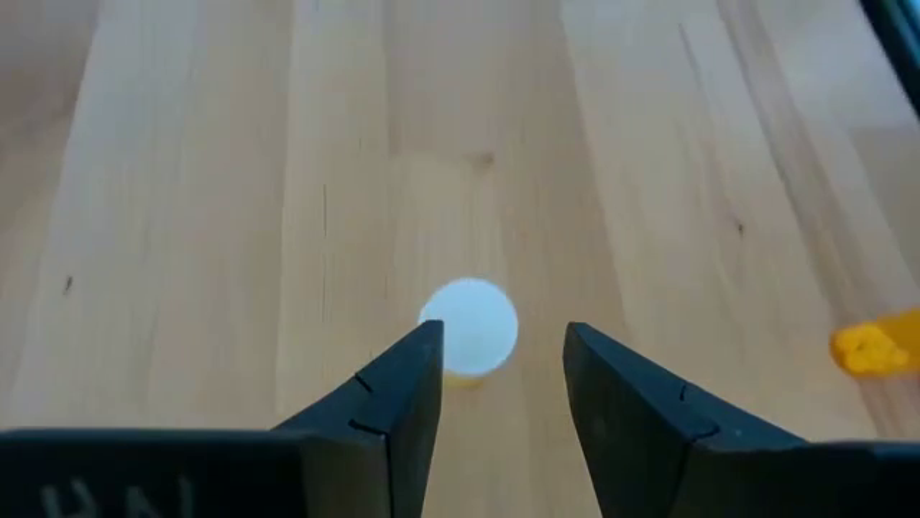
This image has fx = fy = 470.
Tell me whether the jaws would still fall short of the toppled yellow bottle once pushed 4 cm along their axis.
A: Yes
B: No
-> A
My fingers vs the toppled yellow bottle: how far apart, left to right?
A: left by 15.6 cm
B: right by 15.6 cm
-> B
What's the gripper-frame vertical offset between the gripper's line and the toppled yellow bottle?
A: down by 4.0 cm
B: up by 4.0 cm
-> A
